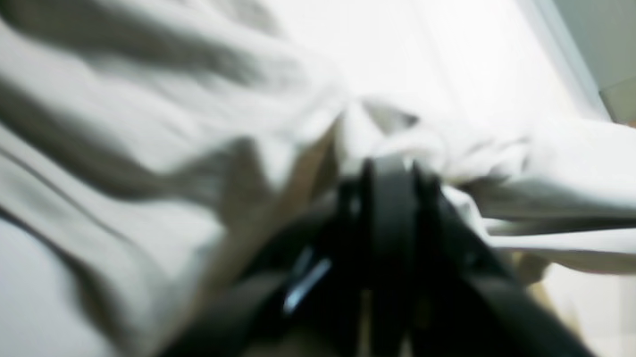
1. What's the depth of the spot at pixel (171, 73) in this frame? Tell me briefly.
The spot at pixel (171, 73) has a depth from the camera of 23.8 cm.
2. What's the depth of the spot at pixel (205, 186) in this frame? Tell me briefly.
The spot at pixel (205, 186) has a depth from the camera of 23.7 cm.
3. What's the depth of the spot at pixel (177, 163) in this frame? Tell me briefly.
The spot at pixel (177, 163) has a depth from the camera of 22.9 cm.
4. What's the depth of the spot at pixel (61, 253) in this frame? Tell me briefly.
The spot at pixel (61, 253) has a depth from the camera of 21.0 cm.
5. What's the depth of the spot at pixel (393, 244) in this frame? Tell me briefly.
The spot at pixel (393, 244) has a depth from the camera of 9.6 cm.
